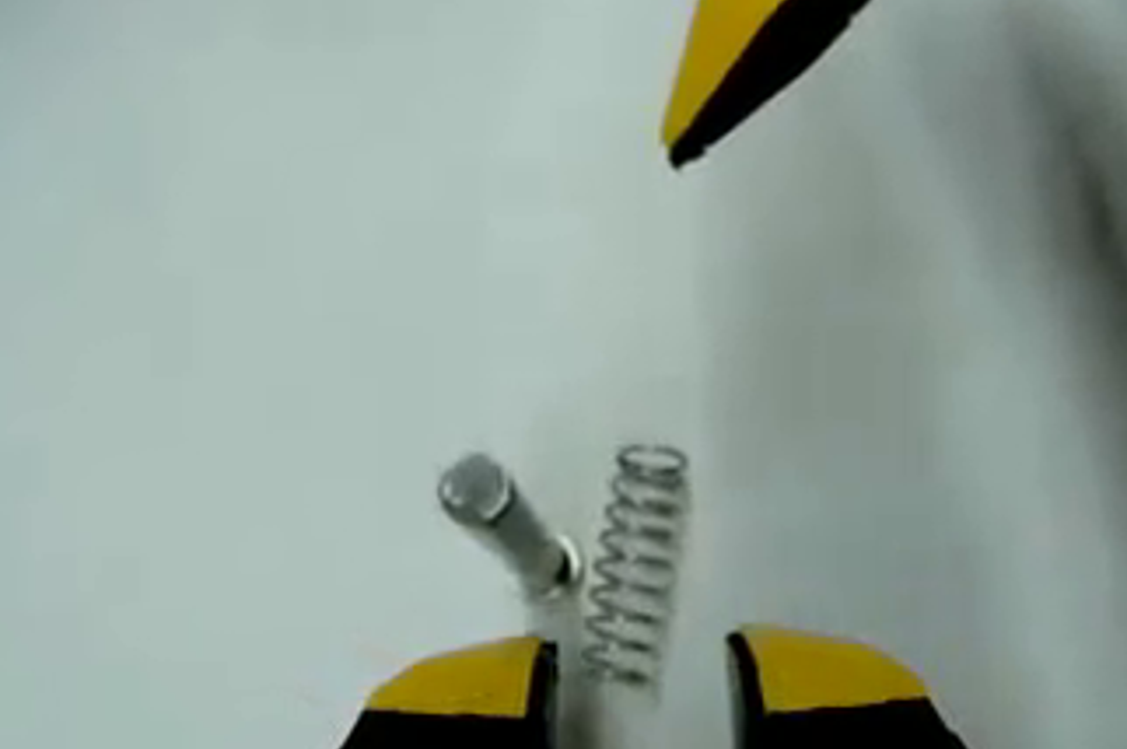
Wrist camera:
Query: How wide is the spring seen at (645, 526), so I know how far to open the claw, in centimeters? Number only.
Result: 1.8
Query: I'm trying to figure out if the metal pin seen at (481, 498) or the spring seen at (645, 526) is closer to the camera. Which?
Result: metal pin
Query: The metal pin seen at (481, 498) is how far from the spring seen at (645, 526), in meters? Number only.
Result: 0.061
